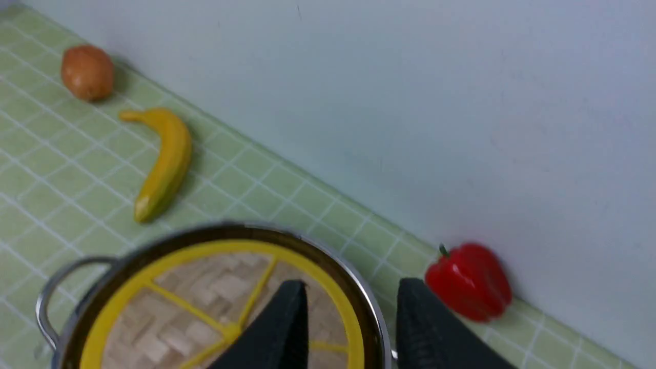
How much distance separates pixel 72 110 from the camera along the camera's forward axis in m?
0.63

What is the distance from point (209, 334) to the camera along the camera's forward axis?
38.7cm

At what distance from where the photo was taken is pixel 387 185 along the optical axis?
545mm

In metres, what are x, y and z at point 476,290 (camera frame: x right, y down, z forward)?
(0.137, 0.096, 0.461)

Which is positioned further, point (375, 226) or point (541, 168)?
point (375, 226)

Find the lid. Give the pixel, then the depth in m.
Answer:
[195,308], 0.399 m

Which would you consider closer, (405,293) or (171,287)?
(405,293)

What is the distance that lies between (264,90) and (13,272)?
33.4 centimetres

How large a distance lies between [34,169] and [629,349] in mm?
719

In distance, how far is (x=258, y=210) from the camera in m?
0.56

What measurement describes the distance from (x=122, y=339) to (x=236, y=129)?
1.155 ft

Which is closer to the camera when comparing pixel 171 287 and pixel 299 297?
pixel 299 297

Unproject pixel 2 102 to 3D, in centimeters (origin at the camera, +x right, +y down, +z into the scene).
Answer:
(-45.7, -12.3, 63.4)

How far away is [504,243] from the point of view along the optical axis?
501 mm

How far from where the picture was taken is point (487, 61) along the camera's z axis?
35.9cm

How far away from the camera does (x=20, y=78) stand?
66.4 cm

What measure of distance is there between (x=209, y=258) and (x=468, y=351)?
37.6cm

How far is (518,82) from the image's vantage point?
35.6 centimetres
